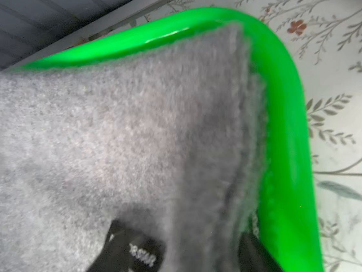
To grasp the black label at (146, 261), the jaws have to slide left.
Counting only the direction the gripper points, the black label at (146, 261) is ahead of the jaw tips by 2.2 cm.
